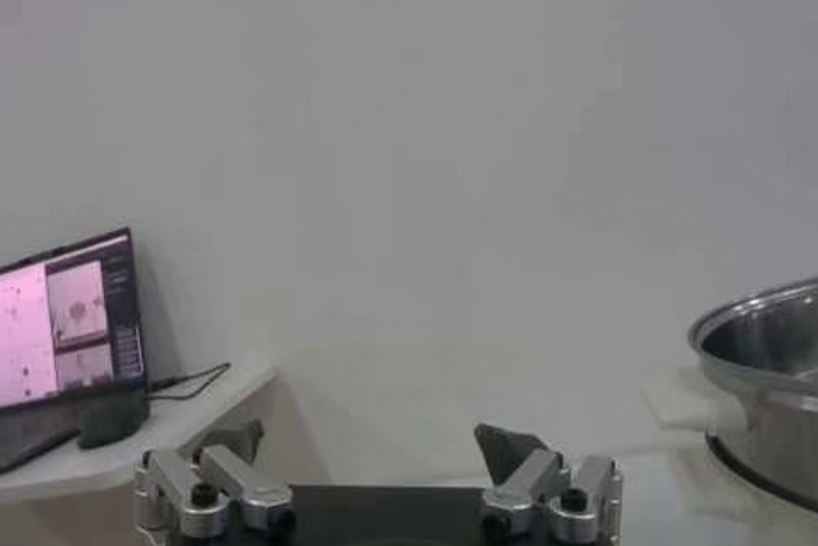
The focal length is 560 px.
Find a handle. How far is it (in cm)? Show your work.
Location: (692, 405)
Endpoints: (645, 400), (738, 400)
Span in pixels = 738 - 645 = 93 px
Physical span ≈ 5.6 cm
Depth = focal length · physical span / span in pixels = 560 · 5.6 / 93 = 33.7 cm
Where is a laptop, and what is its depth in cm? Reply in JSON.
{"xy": [51, 306], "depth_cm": 90.8}
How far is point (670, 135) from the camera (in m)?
0.658
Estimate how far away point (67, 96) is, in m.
0.898
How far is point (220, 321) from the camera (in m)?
0.863
